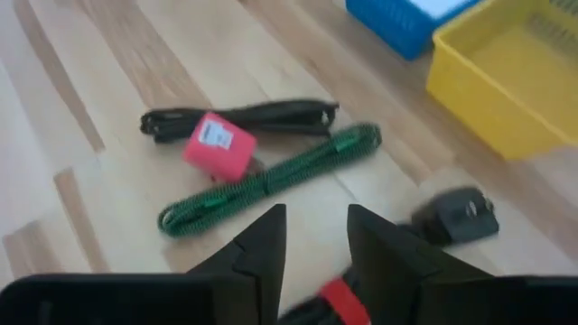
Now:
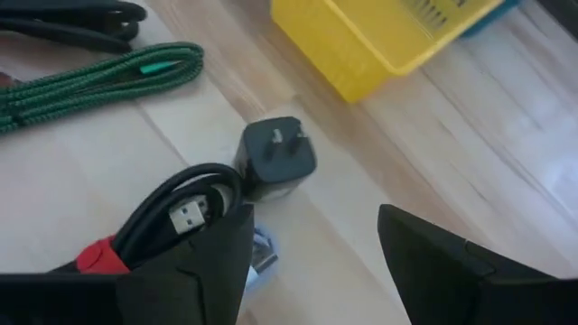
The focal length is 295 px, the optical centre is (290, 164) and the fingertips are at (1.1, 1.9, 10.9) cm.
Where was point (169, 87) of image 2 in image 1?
[356, 159]
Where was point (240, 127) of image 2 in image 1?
[413, 189]
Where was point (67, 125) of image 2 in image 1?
[292, 193]
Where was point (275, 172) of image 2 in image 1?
[463, 234]
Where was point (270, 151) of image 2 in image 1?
[458, 218]
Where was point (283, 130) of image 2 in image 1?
[474, 202]
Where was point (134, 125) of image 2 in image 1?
[334, 191]
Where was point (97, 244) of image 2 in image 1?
[336, 280]
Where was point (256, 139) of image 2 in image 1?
[447, 208]
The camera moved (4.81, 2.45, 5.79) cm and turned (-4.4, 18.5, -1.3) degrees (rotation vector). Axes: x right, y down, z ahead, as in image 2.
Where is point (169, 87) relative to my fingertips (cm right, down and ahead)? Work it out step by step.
Match in image 1: (356, 159)
Lens distortion: small
Corrected for the turn = (356, 159) rotated by (4.4, -18.5, 1.3) degrees = (260, 137)
Parallax in x = 260 - 169 = 91 px
Pixels from centre = 260 - 290 = -30 px
Depth = (focal length · move right - pixels from centre · move ahead) / parallax = (295 · 4.81 - (-30) · 5.79) / 91 = (1418.95 - (-173.7)) / 91 = 1592.65 / 91 = 17.5 cm
Right of the camera = (x - centre x) · depth / focal length = (169 - 290) · 17.5 / 295 = -7.2 cm
Down from the camera = (y - centre y) · depth / focal length = (87 - 164) · 17.5 / 295 = -4.6 cm
From the fingertips = (right, down, depth) - fingertips = (-7.2, -4.6, 17.5) - (1.1, 1.9, 10.9) = (-8.3, -6.5, 6.6) cm
Is that point where the fingertips would close? no
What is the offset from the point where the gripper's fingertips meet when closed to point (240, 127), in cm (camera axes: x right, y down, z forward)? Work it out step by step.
Match in image 1: (413, 189)
Lens distortion: small
Corrected for the turn = (413, 189) rotated by (4.4, -18.5, 1.3) degrees = (311, 167)
Parallax in x = 311 - 240 = 71 px
Pixels from centre = 311 - 290 = 21 px
Depth = (focal length · move right - pixels from centre · move ahead) / parallax = (295 · 4.81 - 21 · 5.79) / 71 = (1418.95 - 121.59) / 71 = 1297.36 / 71 = 18.3 cm
Right of the camera = (x - centre x) · depth / focal length = (240 - 290) · 18.3 / 295 = -3.1 cm
Down from the camera = (y - centre y) · depth / focal length = (127 - 164) · 18.3 / 295 = -2.3 cm
From the fingertips = (right, down, depth) - fingertips = (-3.1, -2.3, 18.3) - (1.1, 1.9, 10.9) = (-4.2, -4.2, 7.4) cm
Is that point where the fingertips would close? no
